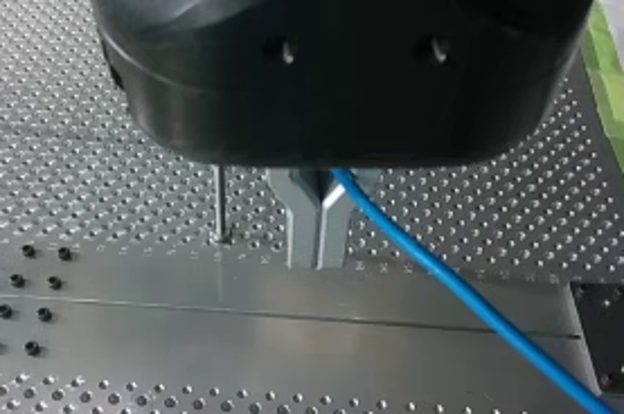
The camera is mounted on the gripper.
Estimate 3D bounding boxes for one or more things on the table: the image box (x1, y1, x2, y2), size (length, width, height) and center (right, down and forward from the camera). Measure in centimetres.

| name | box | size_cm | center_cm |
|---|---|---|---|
| thin metal post | [212, 166, 230, 243] | [3.6, 1.3, 4.9] | [-7.7, 0.0, 57.5] |

